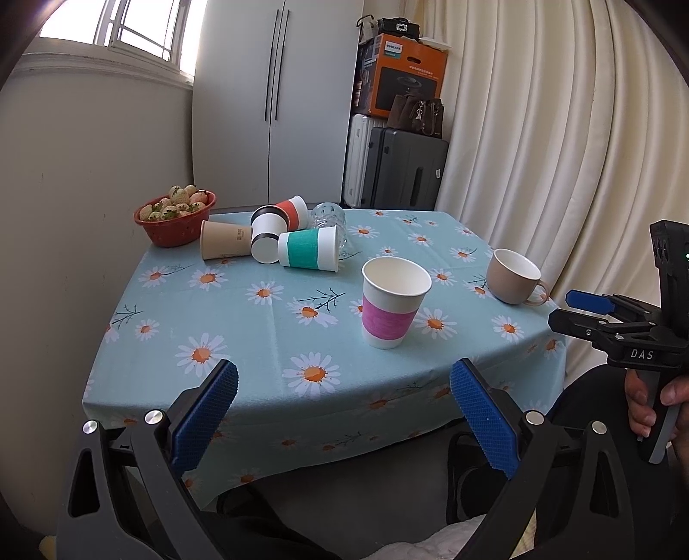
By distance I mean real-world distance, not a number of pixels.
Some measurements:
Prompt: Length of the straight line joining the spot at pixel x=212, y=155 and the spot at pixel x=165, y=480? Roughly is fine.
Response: 1788 millimetres.

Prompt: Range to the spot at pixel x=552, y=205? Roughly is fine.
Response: 731 millimetres.

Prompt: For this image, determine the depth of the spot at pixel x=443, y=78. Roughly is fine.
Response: 1161 millimetres.

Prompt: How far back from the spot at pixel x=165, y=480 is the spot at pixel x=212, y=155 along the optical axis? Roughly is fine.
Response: 1332 millimetres.

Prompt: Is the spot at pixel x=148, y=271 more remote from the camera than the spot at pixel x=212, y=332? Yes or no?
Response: Yes.

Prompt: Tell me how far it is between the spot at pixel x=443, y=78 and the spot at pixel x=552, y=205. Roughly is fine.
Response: 1068 millimetres.

